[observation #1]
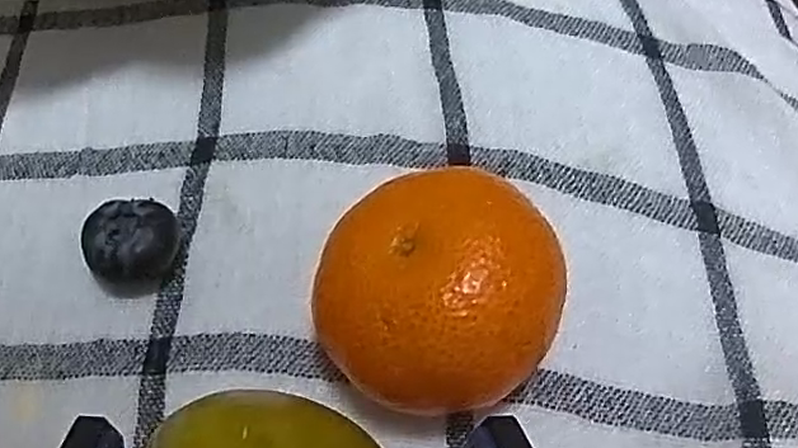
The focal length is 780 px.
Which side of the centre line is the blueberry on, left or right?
left

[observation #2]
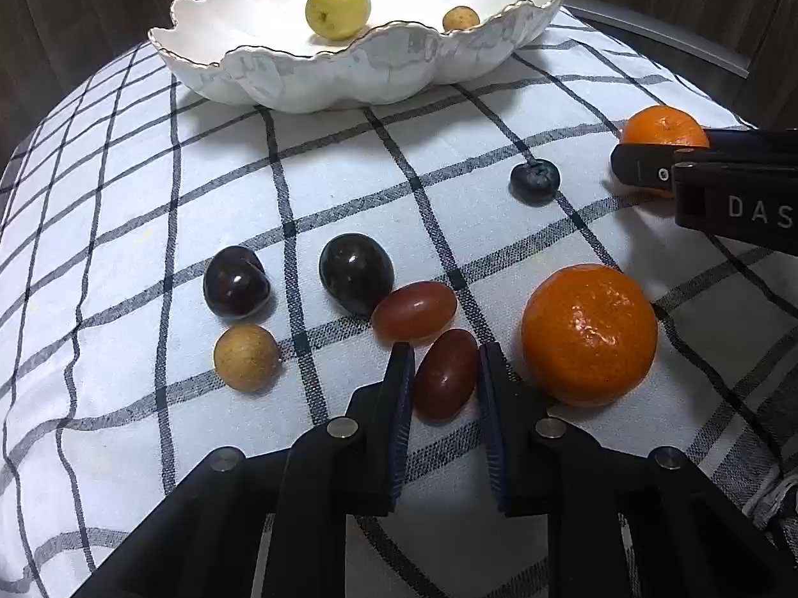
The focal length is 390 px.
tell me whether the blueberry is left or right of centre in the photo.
right

